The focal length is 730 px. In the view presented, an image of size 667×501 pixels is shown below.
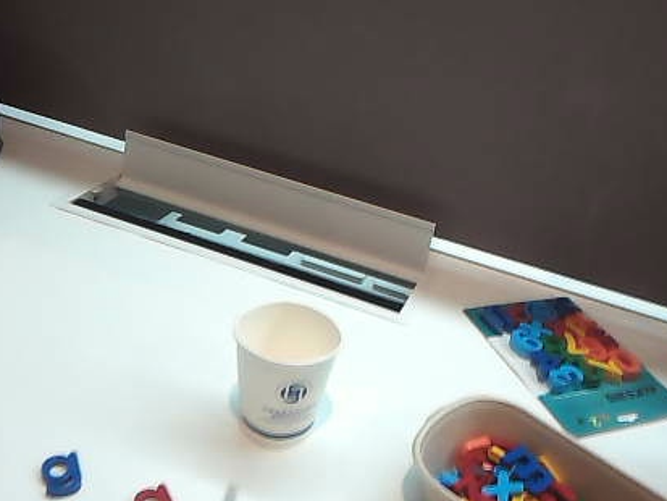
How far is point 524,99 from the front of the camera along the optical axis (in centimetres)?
68.6

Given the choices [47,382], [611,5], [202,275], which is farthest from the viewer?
[202,275]

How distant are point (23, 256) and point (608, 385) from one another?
54.0 centimetres

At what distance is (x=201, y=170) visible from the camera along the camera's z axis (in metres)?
0.816

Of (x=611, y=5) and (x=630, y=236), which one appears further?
(x=630, y=236)

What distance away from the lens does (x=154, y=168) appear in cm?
83.7

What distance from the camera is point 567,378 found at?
0.621 meters

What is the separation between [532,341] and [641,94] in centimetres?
24.1

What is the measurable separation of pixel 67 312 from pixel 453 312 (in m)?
0.347

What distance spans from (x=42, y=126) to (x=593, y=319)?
0.696m

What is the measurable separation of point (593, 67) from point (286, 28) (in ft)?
0.987

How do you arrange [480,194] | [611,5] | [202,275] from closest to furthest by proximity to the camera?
1. [611,5]
2. [202,275]
3. [480,194]

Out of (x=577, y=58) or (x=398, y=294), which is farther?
(x=398, y=294)

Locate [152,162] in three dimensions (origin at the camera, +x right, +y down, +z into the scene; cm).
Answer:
(-20.3, -9.9, 83.4)

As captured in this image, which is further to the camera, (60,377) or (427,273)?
(427,273)

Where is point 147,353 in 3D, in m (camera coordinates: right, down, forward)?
(-0.148, 0.082, 0.596)

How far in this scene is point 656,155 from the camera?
2.178 feet

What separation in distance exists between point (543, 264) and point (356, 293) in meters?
0.204

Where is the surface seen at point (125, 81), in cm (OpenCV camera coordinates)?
(-23.7, -19.2, 84.6)

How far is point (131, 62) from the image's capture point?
83.1 centimetres

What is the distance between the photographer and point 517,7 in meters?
0.651

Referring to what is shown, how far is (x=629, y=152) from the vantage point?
672 mm

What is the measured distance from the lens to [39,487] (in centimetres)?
47.3
